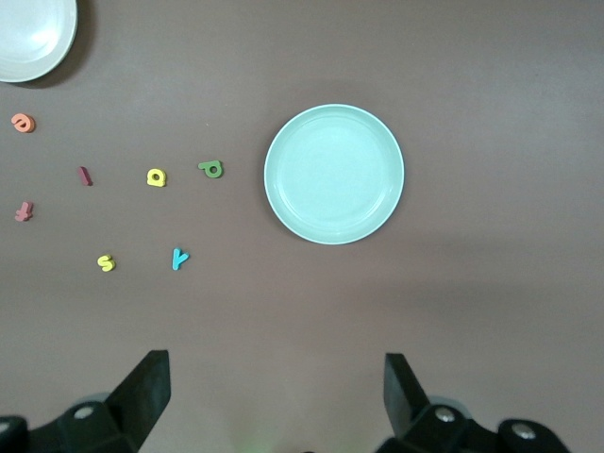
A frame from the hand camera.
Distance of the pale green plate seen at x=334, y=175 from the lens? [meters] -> around 0.540 m
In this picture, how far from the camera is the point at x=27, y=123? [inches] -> around 20.7 in
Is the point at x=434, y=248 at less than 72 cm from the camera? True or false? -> true
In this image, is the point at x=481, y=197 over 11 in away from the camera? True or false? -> true
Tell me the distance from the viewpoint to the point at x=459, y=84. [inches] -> around 20.3 in
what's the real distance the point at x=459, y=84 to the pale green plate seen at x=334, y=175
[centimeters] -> around 21.7 cm
